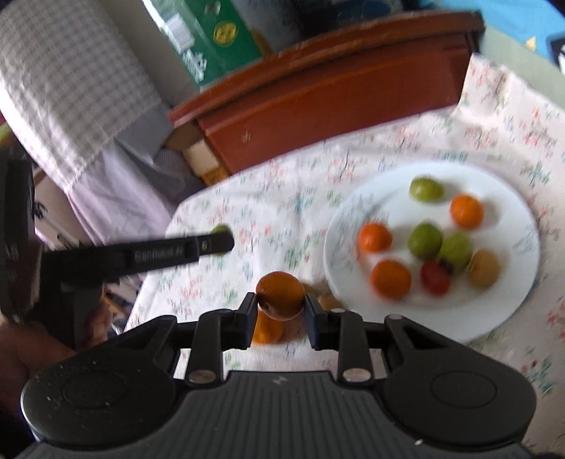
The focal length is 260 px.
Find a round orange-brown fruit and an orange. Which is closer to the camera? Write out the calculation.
Round orange-brown fruit: at (281, 293), depth ≈ 14.0 cm
Orange: at (468, 212), depth ≈ 18.2 cm
Comparison: 14.0 < 18.2
Closer to the camera: round orange-brown fruit
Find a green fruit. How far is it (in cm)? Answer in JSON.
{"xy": [424, 243], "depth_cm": 18.8}
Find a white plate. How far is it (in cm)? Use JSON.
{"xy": [468, 313], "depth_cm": 14.8}
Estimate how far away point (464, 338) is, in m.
0.136
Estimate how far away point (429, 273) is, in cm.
17.5
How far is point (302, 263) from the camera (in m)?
0.270
